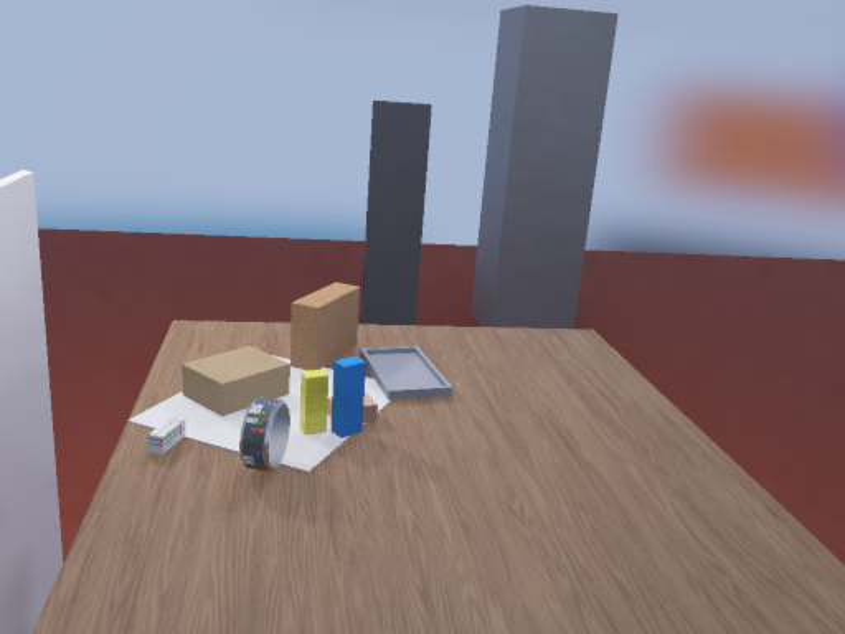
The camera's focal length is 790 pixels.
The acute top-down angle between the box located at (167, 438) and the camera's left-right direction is 77 deg.
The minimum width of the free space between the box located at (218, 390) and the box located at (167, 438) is 69mm.
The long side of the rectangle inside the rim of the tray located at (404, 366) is 164mm.
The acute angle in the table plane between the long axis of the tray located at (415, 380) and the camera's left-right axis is 72 deg.
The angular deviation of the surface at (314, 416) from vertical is 0 deg.
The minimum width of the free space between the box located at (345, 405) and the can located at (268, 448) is 77mm.
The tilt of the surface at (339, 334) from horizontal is 90 deg.
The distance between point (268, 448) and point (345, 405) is 150mm.
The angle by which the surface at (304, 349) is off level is 90 deg.
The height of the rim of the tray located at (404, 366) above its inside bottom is 9mm.
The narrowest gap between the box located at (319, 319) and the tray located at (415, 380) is 29mm.
